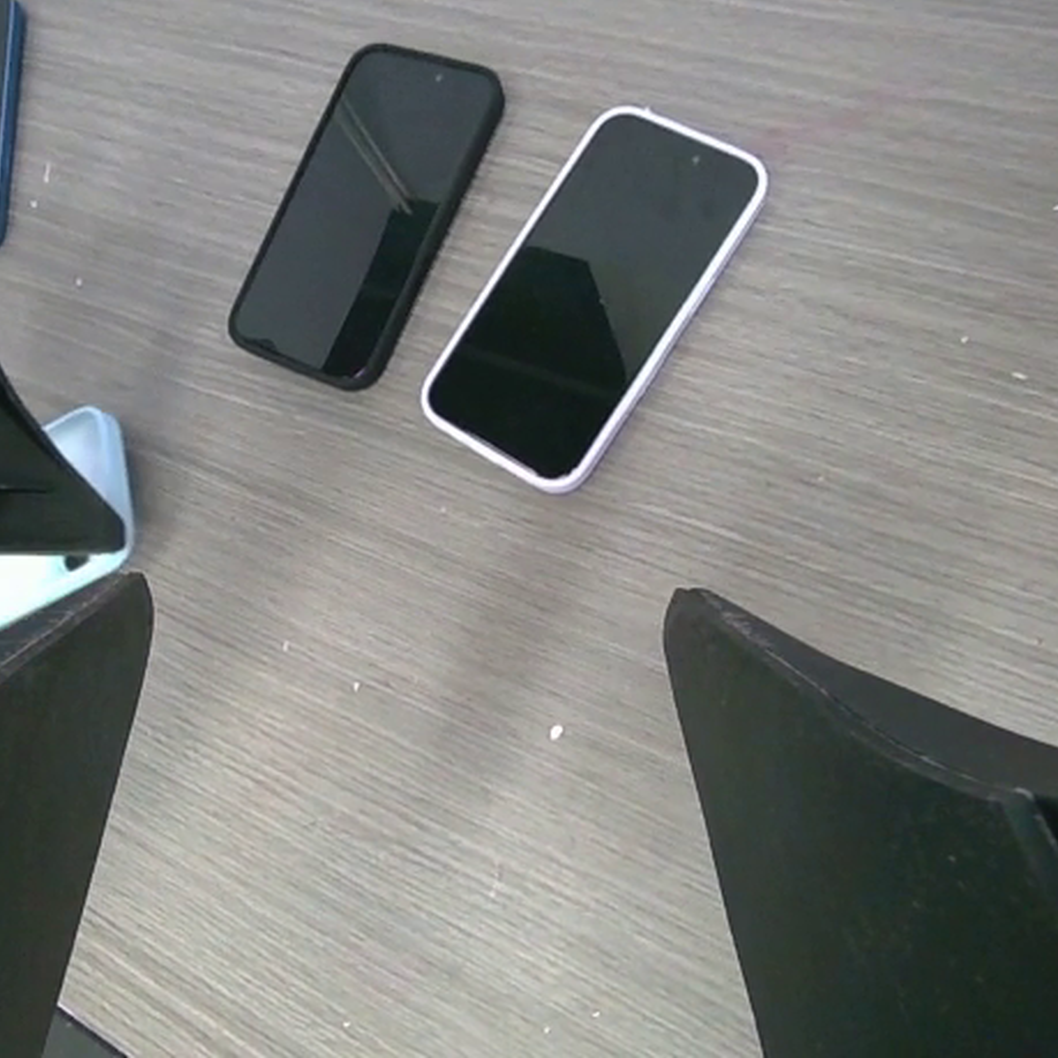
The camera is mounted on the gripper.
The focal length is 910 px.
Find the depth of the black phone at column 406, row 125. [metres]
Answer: Close to 0.387 metres.
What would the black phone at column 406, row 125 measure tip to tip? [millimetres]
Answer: Maybe 150 millimetres.
